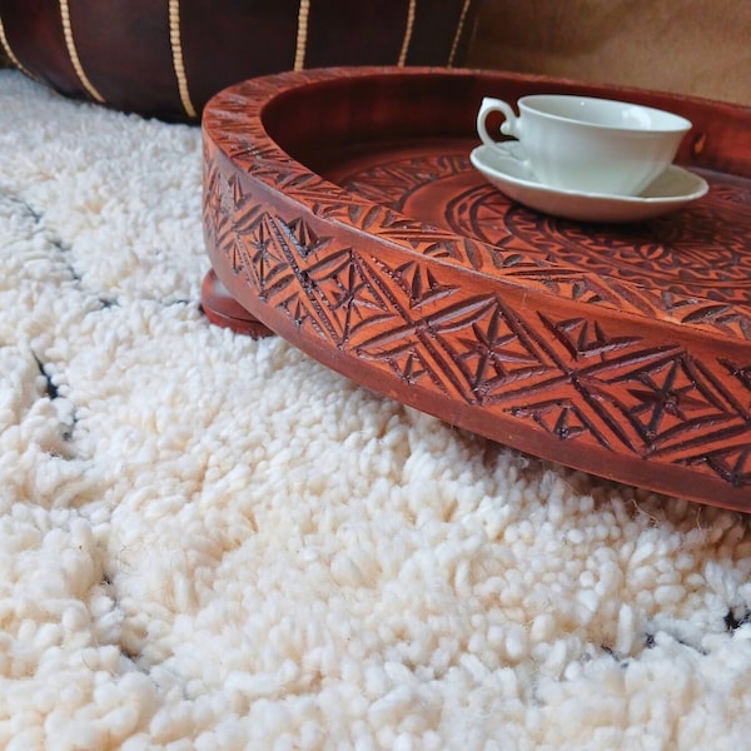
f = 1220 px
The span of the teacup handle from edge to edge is 1.0 in.
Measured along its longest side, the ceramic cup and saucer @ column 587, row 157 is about 5.6 in.
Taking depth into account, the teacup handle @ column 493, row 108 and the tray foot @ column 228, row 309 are 8.6 in apart.
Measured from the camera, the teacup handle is 31.3 in away.
